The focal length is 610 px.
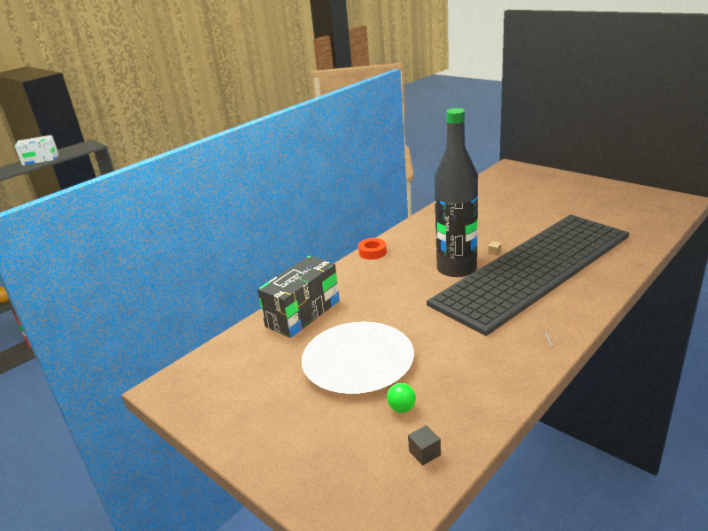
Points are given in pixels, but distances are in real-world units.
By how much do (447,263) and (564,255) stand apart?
22.0 centimetres

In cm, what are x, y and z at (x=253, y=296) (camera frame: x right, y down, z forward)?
(-25.8, 7.8, 155.6)

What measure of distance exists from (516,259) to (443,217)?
0.169m

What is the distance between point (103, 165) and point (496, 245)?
6.371ft

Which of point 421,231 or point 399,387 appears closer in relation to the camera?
point 399,387

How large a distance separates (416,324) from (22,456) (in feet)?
5.473

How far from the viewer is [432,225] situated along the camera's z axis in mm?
1314

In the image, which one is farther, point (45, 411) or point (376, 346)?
point (45, 411)

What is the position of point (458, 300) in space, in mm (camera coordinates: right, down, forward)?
(178, 59, 1029)

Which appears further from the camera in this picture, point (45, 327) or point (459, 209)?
point (45, 327)

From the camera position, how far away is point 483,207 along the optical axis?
1366 mm

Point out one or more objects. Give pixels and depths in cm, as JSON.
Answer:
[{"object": "keyboard", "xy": [526, 273], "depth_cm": 107.9}, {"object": "plate", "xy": [357, 357], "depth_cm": 94.0}, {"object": "cube", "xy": [424, 445], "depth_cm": 74.2}]

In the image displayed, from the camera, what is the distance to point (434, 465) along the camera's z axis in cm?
75.0

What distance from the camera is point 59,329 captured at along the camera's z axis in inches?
46.91

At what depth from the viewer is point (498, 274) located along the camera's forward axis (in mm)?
1088

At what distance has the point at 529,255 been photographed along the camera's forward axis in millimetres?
1134

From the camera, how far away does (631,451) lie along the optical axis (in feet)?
5.724

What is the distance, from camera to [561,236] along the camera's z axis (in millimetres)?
1187
